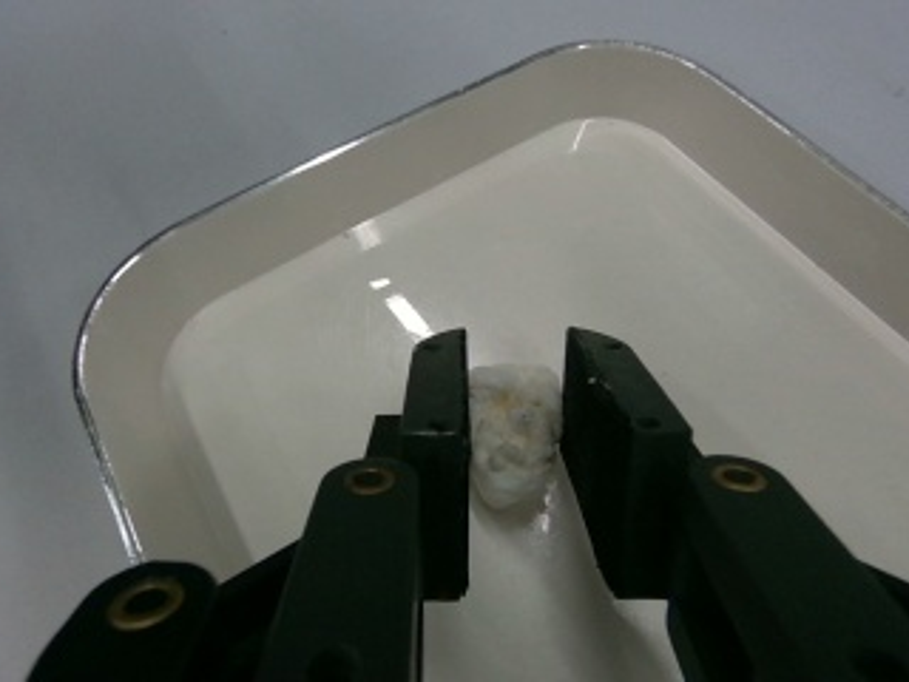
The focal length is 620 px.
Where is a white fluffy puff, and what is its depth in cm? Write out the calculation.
Location: (512, 390)
Edges: (515, 365), (515, 504)
Apparent size = 504 - 365 = 139 px
Real size ~ 2.3 cm
Distance = focal length * real size / apparent size = 620 * 2.3 / 139 = 10.3 cm
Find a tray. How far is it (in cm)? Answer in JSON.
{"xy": [592, 194], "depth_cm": 14.9}
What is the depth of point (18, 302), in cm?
14.2
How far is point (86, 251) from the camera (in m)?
0.15
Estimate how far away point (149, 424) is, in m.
0.12
